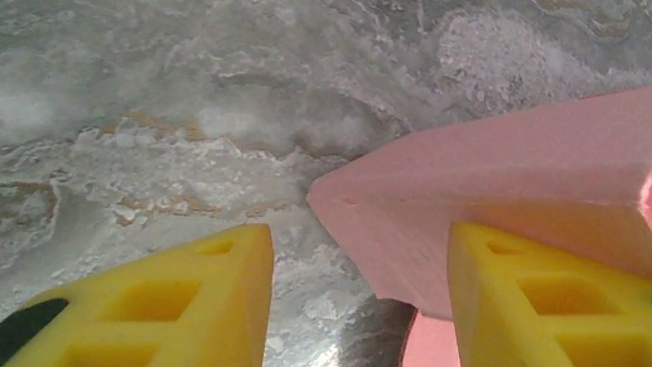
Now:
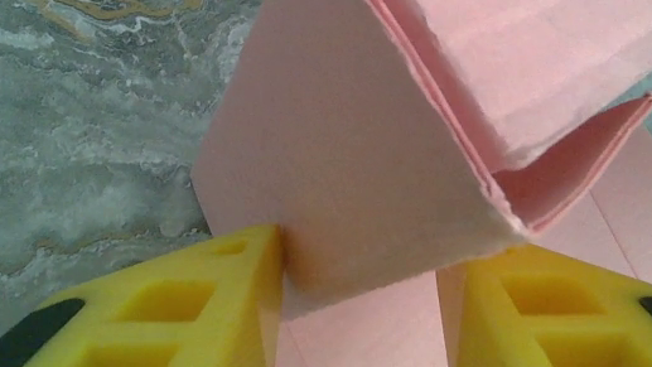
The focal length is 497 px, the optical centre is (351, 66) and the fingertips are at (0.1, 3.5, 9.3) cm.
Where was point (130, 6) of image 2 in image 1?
out of view
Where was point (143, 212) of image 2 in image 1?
[364, 144]
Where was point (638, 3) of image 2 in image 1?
out of view
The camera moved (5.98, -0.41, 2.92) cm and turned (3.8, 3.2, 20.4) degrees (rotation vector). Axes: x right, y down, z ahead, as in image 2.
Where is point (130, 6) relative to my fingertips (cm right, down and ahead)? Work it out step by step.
Match in image 1: out of view, so can't triangulate
Depth by eye: about 14.4 cm
Right of the camera = (x - centre x) * depth / focal length = (130 - 351) * 14.4 / 497 = -6.4 cm
Down from the camera = (y - centre y) * depth / focal length = (6 - 66) * 14.4 / 497 = -1.7 cm
From the fingertips = (right, down, depth) - fingertips = (-6.4, -1.7, 14.4) - (0.1, 3.5, 9.3) = (-6.5, -5.2, 5.1) cm
Between the fingers? no
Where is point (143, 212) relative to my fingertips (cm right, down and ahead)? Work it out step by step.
Match in image 1: (364, 144)
Lens distortion: small
With the camera's turn undone = (364, 144) rotated by (-3.8, -3.2, -20.4) degrees = (369, 173)
Parallax in x = 369 - 143 = 226 px
Pixels from centre = 369 - 351 = 18 px
Depth = (focal length * move right - pixels from centre * move ahead) / parallax = (497 * 5.98 - 18 * 2.92) / 226 = (2972.06 - 52.56) / 226 = 2919.5 / 226 = 12.9 cm
Right of the camera = (x - centre x) * depth / focal length = (143 - 351) * 12.9 / 497 = -5.4 cm
Down from the camera = (y - centre y) * depth / focal length = (212 - 66) * 12.9 / 497 = 3.8 cm
From the fingertips = (right, down, depth) - fingertips = (-5.4, 3.8, 12.9) - (0.1, 3.5, 9.3) = (-5.5, 0.3, 3.6) cm
Between the fingers? no
